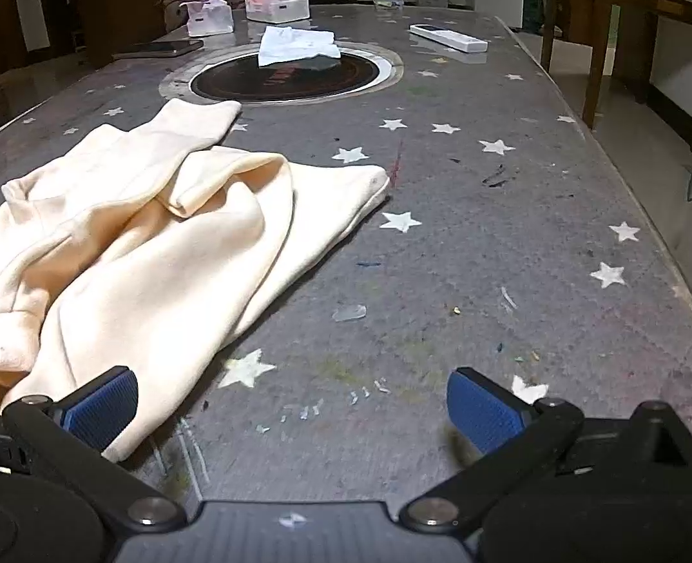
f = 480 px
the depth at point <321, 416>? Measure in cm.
Roughly 18.7 cm.
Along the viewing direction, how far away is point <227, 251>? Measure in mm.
About 238 mm.
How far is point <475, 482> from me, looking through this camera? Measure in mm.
Its depth is about 66 mm.
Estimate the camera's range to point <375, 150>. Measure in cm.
I'd say 37.0 cm.
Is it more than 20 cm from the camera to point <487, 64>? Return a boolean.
true
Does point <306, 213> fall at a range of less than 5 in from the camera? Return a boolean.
false
